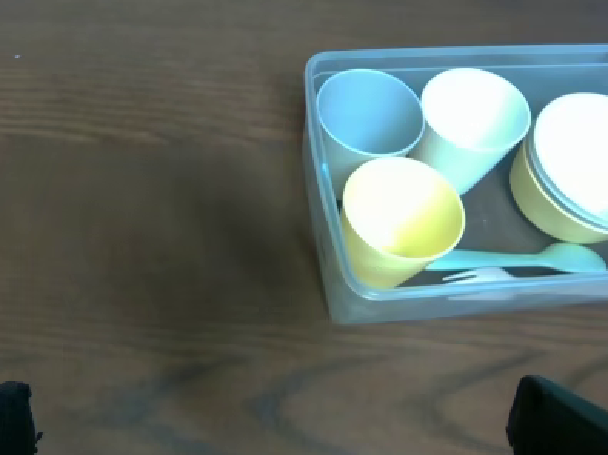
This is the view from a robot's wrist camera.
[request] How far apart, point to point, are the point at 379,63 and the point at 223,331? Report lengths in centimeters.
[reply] 22.5 cm
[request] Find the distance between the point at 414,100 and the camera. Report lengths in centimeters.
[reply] 36.3 cm
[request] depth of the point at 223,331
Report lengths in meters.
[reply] 0.358 m
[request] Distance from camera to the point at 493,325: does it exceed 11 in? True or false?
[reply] true
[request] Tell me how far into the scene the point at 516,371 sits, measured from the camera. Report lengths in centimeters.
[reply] 37.8 cm
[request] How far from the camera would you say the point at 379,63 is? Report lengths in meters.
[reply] 0.370 m
